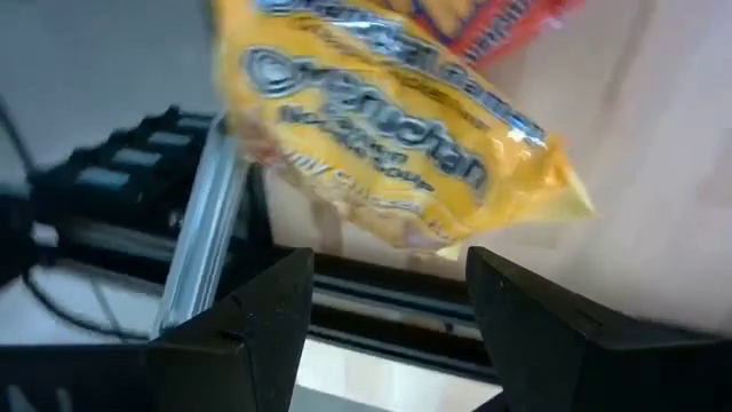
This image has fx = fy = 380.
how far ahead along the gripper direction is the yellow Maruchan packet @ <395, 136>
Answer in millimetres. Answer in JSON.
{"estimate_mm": 34}

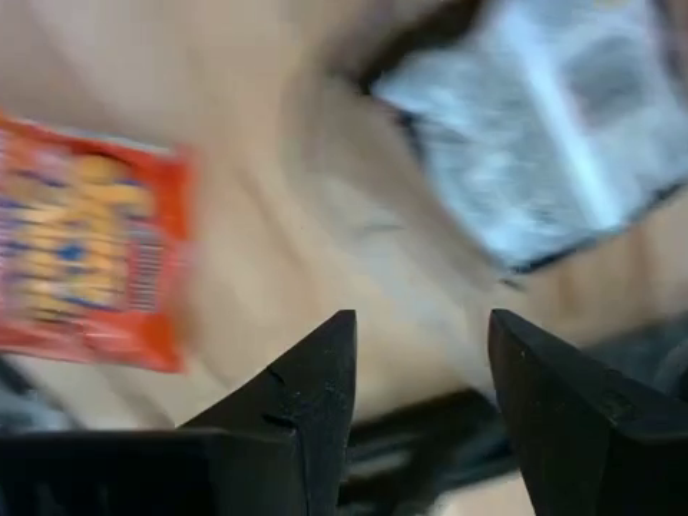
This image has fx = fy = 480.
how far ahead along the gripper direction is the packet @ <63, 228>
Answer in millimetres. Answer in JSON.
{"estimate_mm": 94}

